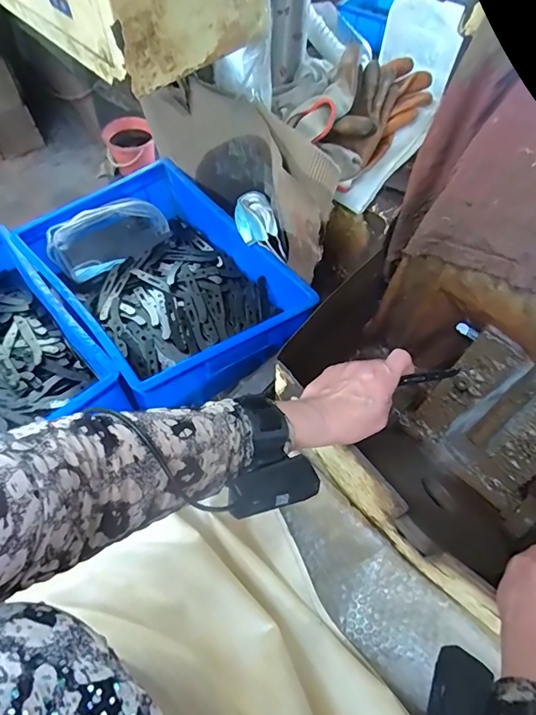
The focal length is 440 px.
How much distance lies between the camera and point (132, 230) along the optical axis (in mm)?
807

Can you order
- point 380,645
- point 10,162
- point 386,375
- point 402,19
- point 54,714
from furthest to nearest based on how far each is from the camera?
1. point 10,162
2. point 402,19
3. point 380,645
4. point 386,375
5. point 54,714

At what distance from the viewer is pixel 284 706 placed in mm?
437

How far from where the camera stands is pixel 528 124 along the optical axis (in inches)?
16.59

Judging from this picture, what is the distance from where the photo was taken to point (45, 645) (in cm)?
19.4

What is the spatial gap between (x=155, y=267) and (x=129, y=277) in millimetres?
52

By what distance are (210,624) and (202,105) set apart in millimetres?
678

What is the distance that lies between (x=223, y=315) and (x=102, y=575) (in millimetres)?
420

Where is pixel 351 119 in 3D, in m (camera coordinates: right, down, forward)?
(0.108, -0.307, 0.568)

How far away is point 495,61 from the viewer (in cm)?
44.2

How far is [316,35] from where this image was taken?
0.808m

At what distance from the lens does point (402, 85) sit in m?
0.606

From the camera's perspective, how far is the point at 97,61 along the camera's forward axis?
46.1 cm

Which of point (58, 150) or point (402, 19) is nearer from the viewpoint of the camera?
point (402, 19)

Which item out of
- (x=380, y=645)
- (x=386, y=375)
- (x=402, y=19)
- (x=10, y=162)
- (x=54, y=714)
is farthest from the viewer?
(x=10, y=162)

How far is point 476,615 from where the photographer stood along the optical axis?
1.511 ft

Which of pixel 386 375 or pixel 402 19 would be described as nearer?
pixel 386 375

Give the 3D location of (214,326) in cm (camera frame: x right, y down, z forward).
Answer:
(-8.9, -5.0, 72.4)

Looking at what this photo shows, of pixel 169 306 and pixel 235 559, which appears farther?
pixel 169 306

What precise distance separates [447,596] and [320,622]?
144mm

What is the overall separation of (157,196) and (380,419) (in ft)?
2.086

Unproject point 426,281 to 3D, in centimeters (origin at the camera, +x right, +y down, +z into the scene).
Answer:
(20.0, -9.6, 55.5)

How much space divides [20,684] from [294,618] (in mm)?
390
